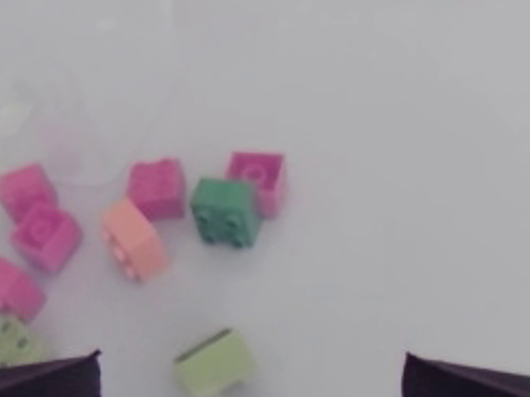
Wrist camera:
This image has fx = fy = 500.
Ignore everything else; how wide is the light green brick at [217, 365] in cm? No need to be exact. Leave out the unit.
3
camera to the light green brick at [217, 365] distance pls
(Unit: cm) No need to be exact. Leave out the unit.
20
